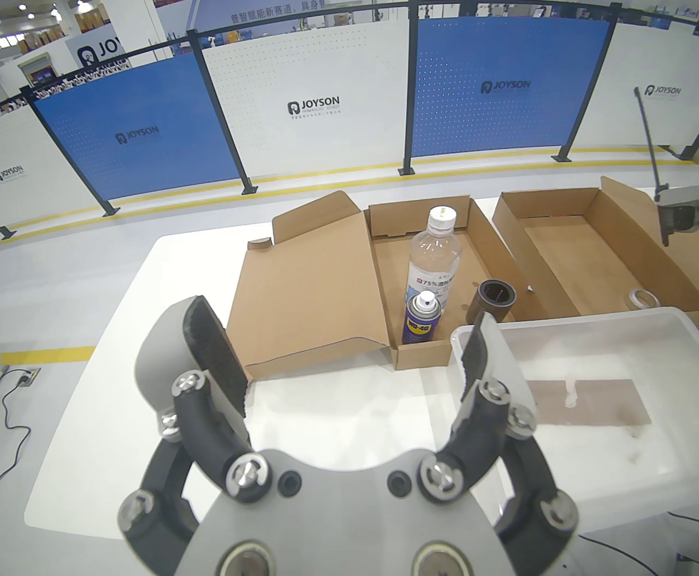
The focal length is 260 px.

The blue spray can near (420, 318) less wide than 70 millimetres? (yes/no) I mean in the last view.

Yes.

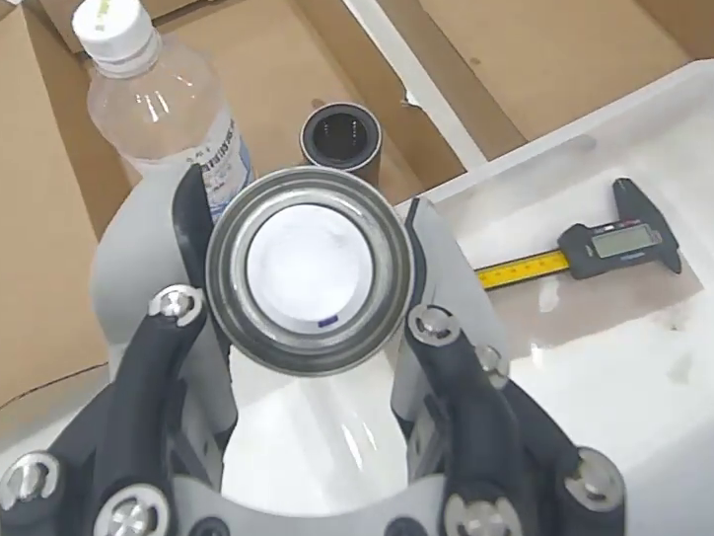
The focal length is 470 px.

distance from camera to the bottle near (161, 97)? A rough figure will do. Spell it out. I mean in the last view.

Two hundred twenty-one millimetres.

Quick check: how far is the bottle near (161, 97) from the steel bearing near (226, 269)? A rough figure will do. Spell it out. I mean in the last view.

One hundred forty-one millimetres.

